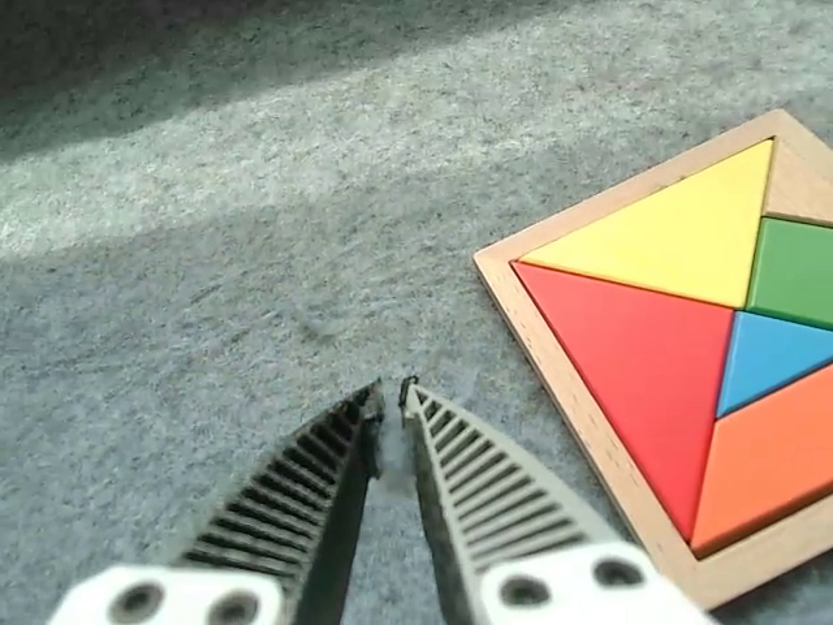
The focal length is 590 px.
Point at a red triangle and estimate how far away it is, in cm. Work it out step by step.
Location: (646, 350)
Endpoints: (599, 402), (732, 318)
Apparent span = sqrt((732 - 599)^2 + (402 - 318)^2) = 157 px
Physical span ≈ 4.6 cm
Depth = focal length * physical span / apparent span = 590 * 4.6 / 157 = 17.3 cm
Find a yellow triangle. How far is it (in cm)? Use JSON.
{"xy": [683, 241], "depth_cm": 18.6}
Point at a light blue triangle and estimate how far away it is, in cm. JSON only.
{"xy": [773, 352], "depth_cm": 16.3}
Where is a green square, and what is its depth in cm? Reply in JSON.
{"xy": [790, 287], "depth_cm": 17.1}
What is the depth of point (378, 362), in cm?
19.6
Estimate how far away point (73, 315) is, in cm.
23.5
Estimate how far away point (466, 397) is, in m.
0.183
